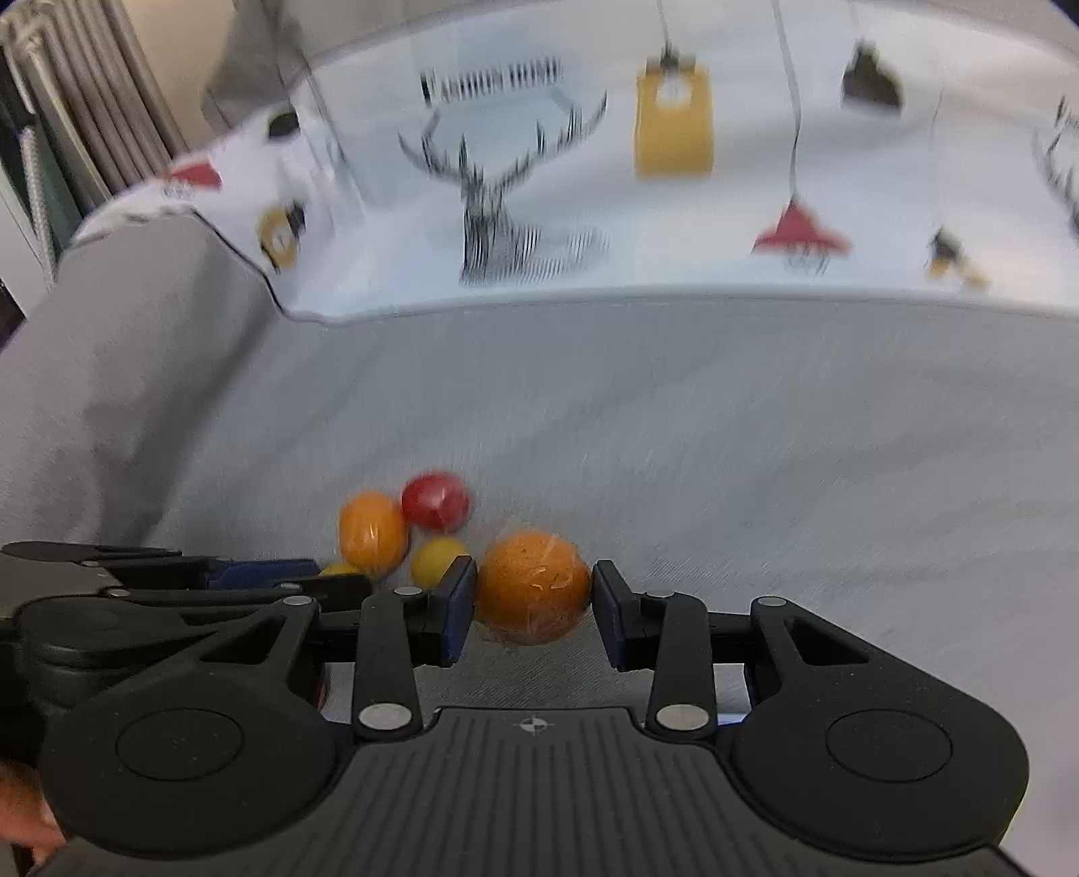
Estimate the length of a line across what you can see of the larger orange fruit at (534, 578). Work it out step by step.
Physical span ≈ 3.2 cm
Opposite edges: (526, 644), (541, 531)
Apparent span = √((541 - 526)² + (644 - 531)²) = 114 px
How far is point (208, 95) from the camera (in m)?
0.453
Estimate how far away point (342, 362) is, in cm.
35.6
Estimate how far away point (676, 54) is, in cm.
30.2
